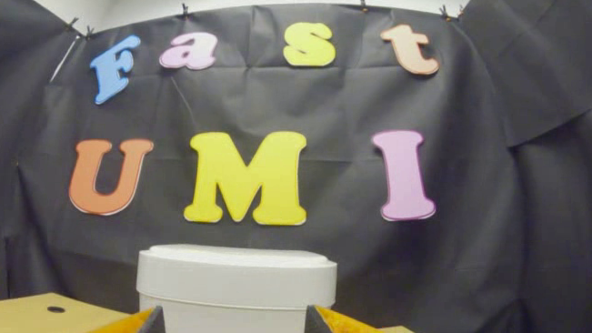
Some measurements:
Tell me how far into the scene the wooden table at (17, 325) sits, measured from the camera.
about 328 millimetres
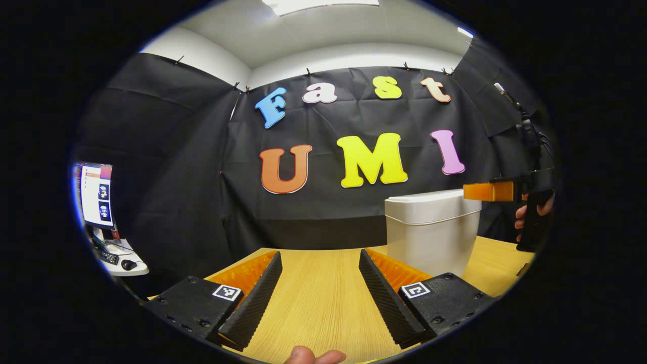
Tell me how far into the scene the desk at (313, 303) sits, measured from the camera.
about 298 millimetres
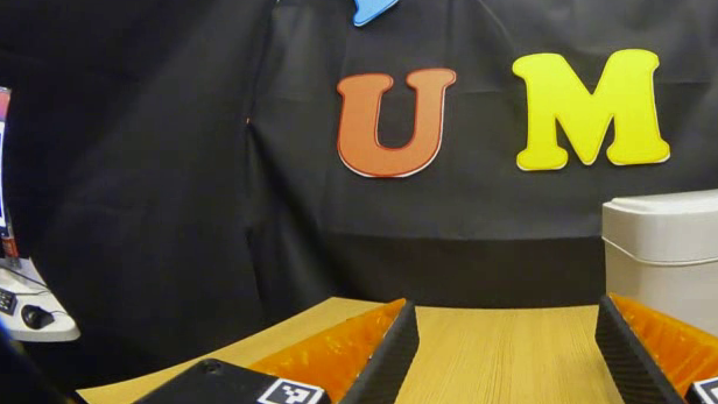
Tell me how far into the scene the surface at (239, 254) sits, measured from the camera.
about 949 millimetres
